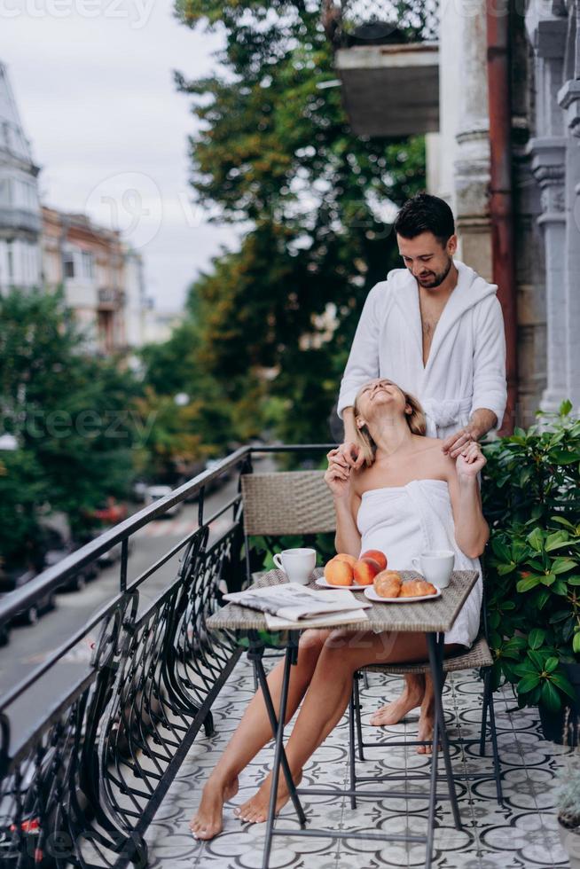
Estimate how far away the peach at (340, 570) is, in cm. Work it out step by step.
Endpoints: (338, 557), (338, 587)
True span ≈ 9.2 cm
Span in the image = 587 - 557 = 30 px
Focal length ≈ 990 px
Depth = focal length * true span / span in the image = 990 * 9.2 / 30 = 303.6 cm
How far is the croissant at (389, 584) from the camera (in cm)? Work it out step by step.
Endpoints: (373, 584), (402, 584)
True span ≈ 8.3 cm
Span in the image = 402 - 373 = 29 px
Depth = focal length * true span / span in the image = 990 * 8.3 / 29 = 283.3 cm
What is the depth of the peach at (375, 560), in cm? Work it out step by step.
Endpoints: (364, 552), (386, 568)
True span ≈ 8.6 cm
Span in the image = sqrt((386 - 364)^2 + (568 - 552)^2) = 27 px
Depth = focal length * true span / span in the image = 990 * 8.6 / 27 = 315.3 cm
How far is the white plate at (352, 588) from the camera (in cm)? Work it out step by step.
Endpoints: (315, 580), (365, 589)
True span ≈ 15.6 cm
Span in the image = sqrt((365 - 315)^2 + (589 - 580)^2) = 51 px
Depth = focal length * true span / span in the image = 990 * 15.6 / 51 = 302.8 cm
